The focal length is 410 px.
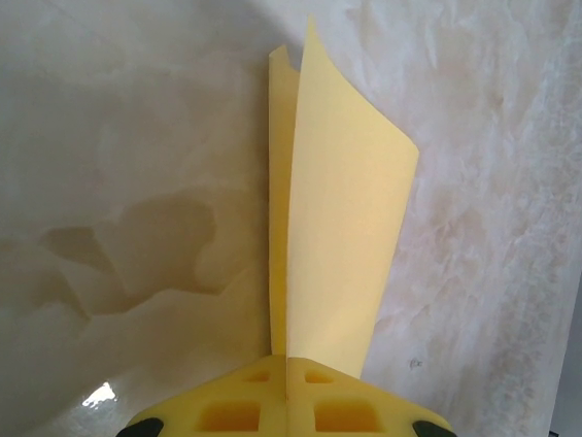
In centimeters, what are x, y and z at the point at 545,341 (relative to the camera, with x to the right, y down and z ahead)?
(27.1, 13.1, 42.8)

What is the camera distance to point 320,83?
118mm

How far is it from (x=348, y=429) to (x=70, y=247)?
6.5cm

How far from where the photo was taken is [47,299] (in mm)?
80

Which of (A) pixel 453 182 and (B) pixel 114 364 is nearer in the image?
(B) pixel 114 364

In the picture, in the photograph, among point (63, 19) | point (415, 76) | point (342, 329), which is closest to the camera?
point (63, 19)

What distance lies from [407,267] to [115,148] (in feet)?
0.46

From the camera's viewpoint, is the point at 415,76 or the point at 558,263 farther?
the point at 558,263

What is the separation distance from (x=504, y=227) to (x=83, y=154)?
0.883 ft

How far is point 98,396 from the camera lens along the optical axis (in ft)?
0.30

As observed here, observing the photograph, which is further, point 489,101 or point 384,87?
point 489,101

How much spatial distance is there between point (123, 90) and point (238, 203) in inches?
1.60

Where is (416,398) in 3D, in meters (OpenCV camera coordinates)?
(0.068, 0.097, 0.215)

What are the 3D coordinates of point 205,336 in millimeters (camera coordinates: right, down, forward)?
(-23, 32, 110)

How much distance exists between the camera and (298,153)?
0.374 feet

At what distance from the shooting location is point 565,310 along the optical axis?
479 millimetres

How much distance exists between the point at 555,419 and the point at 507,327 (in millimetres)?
392

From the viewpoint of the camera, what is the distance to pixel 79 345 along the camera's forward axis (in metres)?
0.09

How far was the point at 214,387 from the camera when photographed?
0.243 feet

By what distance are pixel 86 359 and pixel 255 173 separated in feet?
0.20

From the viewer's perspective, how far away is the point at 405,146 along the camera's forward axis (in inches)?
6.30

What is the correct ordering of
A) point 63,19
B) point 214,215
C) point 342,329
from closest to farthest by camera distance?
point 63,19 → point 214,215 → point 342,329

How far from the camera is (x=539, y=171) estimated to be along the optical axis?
12.34 inches
